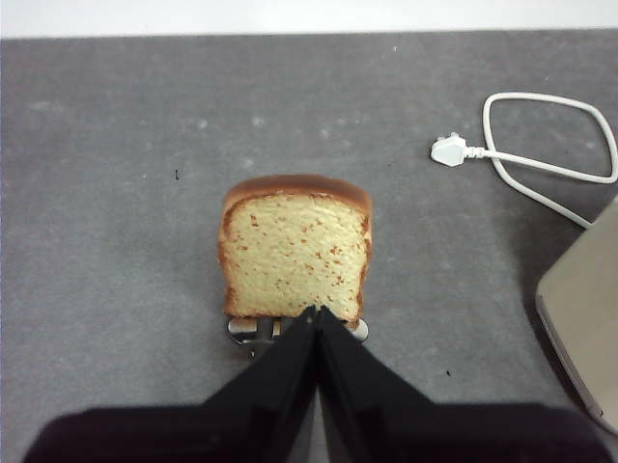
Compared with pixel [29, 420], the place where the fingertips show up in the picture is higher.
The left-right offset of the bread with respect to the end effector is 0.014 metres left.
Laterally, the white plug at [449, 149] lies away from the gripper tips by 0.150 metres right.
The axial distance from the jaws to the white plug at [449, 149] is 0.383 metres.
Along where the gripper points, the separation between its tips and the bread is 0.161 metres.
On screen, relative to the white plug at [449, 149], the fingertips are lower.
